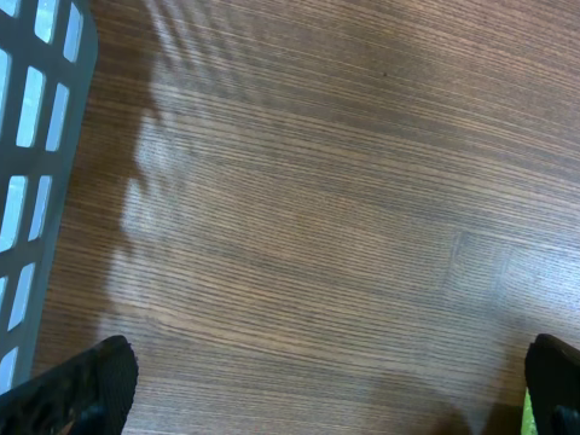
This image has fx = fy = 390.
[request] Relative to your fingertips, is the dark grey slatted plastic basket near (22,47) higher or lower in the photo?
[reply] The dark grey slatted plastic basket near (22,47) is higher in the photo.
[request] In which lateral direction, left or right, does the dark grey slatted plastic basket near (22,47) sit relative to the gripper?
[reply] Left.
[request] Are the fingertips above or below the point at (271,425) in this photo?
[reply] The fingertips appear above the point at (271,425) in the photo.
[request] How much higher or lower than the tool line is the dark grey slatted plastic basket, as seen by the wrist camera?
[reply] 66 mm up in the wrist view.
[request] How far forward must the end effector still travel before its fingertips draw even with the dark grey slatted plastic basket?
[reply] I'd say 74 mm.
